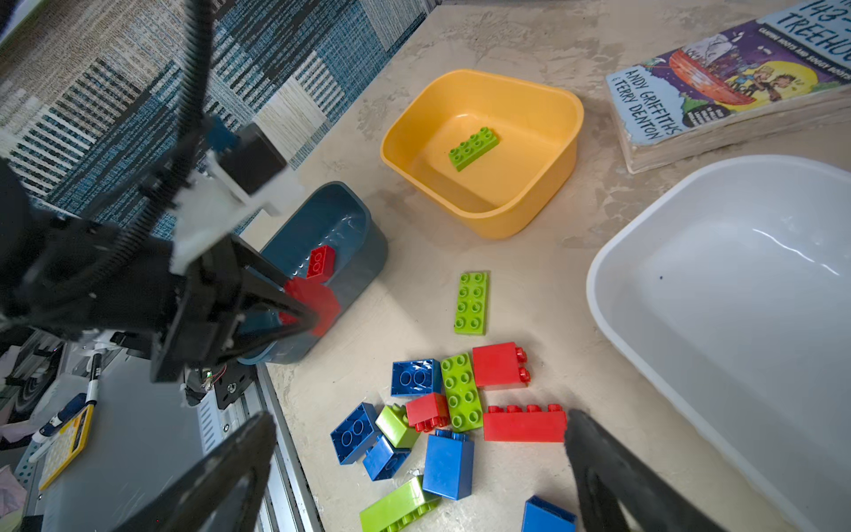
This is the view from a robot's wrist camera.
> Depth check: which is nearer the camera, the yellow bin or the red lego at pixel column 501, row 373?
the red lego
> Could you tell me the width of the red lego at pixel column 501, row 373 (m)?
approximately 0.042 m
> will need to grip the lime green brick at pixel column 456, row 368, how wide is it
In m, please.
approximately 0.031 m
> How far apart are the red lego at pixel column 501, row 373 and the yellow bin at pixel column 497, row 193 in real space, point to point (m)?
approximately 0.213 m
